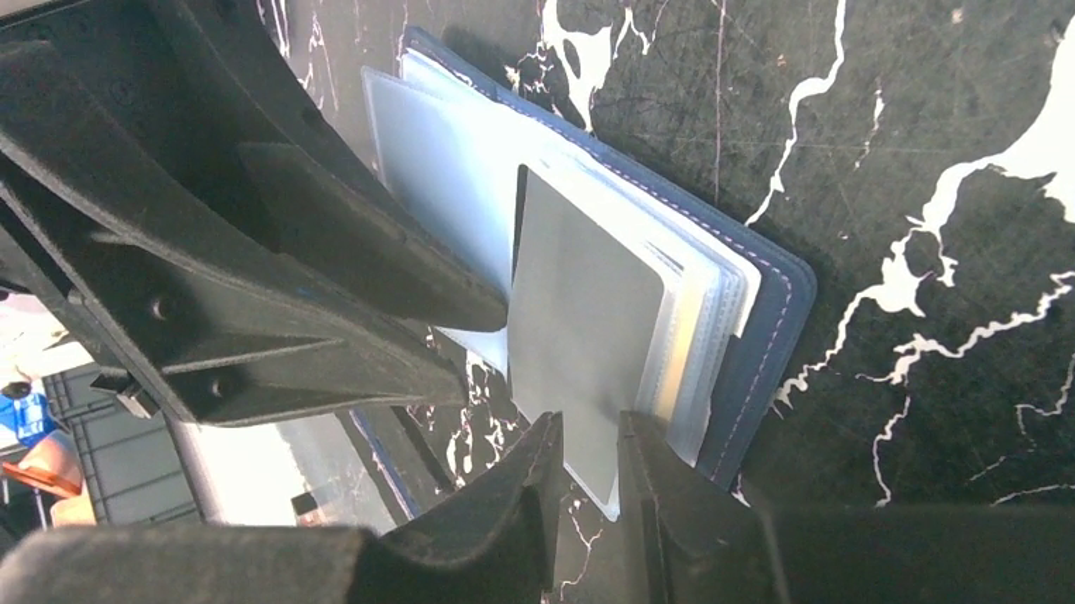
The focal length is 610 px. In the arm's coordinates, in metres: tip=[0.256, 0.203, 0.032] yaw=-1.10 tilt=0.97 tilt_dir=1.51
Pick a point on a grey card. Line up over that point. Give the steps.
Grey card: at (586, 296)
Where the gripper would land: (656, 392)
Gap right in the picture ≈ -0.011 m
Gap up in the picture ≈ 0.027 m
Picture right, in the arm's axes = (cos(yaw), sin(yaw)) = (cos(-1.10), sin(-1.10)) = (0.454, -0.891)
Picture up, in the arm's axes = (-sin(yaw), cos(yaw)) = (0.891, 0.454)
Move = gap right · picture right + gap up · picture up = -0.011 · (0.454, -0.891) + 0.027 · (0.891, 0.454) = (0.019, 0.022) m
Goal = tip + move = (0.256, 0.203) + (0.019, 0.022) = (0.275, 0.225) m
Distance to move = √(0.019² + 0.022²) = 0.029 m
Lined up to begin with (within 0.02 m)? 0.029 ≥ 0.02, so no
